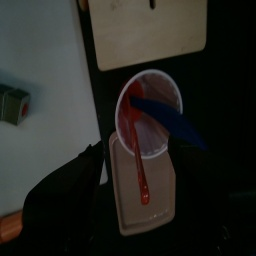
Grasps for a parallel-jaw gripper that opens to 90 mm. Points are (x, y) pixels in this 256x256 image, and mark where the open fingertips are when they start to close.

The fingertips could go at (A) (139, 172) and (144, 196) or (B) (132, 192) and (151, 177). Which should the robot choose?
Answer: B

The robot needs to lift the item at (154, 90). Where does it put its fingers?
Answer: [[122, 157], [155, 162]]

